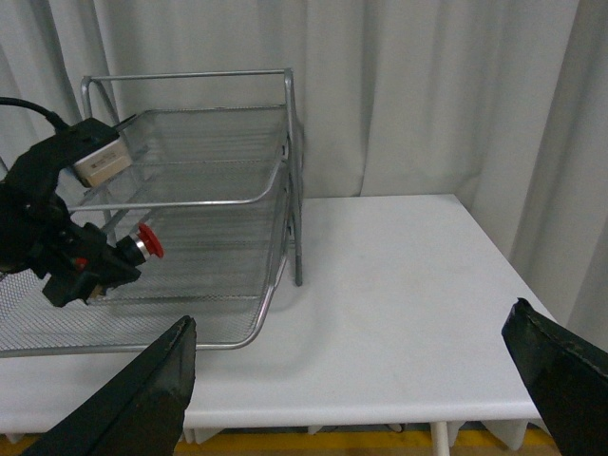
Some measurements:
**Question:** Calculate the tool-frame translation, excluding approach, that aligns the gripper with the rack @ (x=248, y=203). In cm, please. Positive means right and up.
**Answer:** [-6.8, -10.3]

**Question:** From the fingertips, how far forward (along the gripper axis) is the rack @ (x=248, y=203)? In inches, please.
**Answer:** 11.2

